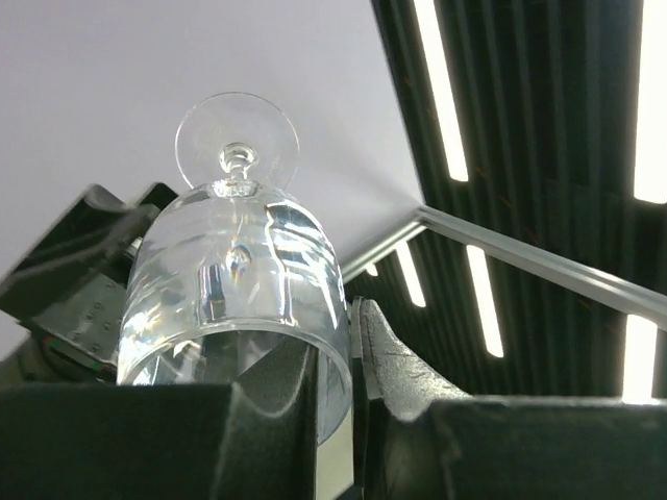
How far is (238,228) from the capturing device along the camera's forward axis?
12.6 centimetres

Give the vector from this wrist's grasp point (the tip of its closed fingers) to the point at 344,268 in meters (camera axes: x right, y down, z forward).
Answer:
(0.019, 0.016, 0.729)

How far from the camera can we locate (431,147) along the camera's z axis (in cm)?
265.5

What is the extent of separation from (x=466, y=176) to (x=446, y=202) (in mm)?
356

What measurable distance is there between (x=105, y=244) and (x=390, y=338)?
5.49 inches

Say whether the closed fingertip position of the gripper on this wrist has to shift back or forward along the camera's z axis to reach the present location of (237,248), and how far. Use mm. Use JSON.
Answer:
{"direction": "back", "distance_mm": 30}

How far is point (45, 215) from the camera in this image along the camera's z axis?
618mm

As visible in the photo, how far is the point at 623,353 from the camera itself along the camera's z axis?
2234 mm

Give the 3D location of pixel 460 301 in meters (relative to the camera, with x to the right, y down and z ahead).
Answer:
(0.960, 0.390, 3.397)

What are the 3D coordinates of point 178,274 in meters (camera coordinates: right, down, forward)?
(-0.039, 0.006, 0.115)

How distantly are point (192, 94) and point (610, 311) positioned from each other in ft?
7.42

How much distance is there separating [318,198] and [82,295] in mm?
606

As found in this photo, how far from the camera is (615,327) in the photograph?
2208 mm

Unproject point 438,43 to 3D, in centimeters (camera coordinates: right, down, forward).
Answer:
(50.3, -99.3, 214.2)

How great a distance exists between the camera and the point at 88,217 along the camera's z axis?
0.25 metres

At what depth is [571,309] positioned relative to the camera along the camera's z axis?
2411 millimetres

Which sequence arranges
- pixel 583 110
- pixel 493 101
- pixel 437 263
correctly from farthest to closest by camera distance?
pixel 437 263
pixel 493 101
pixel 583 110

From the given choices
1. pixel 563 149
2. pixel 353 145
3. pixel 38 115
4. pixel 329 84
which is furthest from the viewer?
pixel 563 149

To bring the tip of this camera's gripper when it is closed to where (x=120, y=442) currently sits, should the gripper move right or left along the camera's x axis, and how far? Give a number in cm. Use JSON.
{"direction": "left", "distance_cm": 1.8}

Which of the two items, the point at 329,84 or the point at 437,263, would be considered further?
the point at 437,263

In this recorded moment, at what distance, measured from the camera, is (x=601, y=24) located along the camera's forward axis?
1512 mm

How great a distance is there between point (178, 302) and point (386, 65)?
2.527ft

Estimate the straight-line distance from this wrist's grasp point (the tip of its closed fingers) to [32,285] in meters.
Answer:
0.14

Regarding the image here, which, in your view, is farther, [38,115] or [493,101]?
[493,101]

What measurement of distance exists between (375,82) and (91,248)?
0.69 m

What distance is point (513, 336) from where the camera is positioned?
3.00 metres

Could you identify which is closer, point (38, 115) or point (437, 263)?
point (38, 115)
